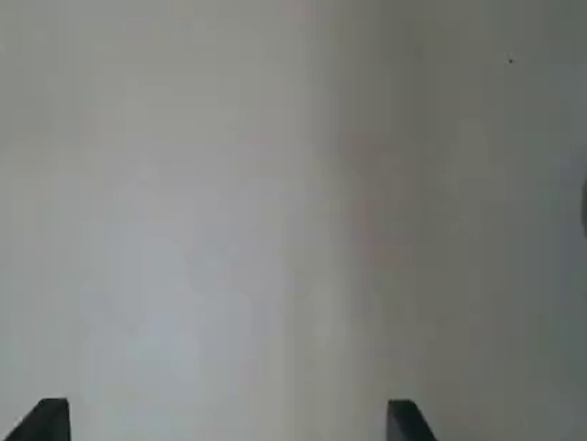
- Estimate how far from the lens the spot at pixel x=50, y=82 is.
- 57.0 cm
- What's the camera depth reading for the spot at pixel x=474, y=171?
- 60.1 cm
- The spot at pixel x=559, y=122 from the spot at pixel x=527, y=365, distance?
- 27.0 cm
